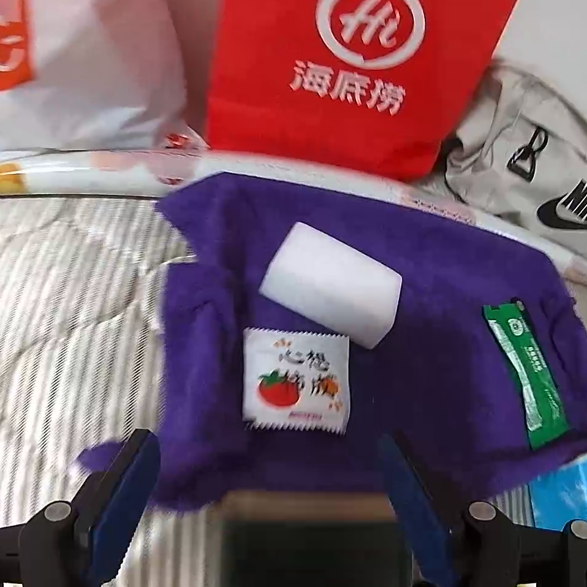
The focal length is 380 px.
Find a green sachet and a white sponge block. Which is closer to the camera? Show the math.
Green sachet: pixel (524, 378), depth ~ 25.1 cm
White sponge block: pixel (331, 293), depth ~ 21.8 cm
Compare the depths: 21.8 < 25.1
Closer: white sponge block
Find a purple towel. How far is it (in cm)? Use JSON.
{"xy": [429, 305], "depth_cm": 27.2}
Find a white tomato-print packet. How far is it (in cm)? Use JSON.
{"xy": [295, 382], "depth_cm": 20.8}
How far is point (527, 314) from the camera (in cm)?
29.4
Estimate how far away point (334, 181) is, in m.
0.270
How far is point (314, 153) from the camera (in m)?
0.316
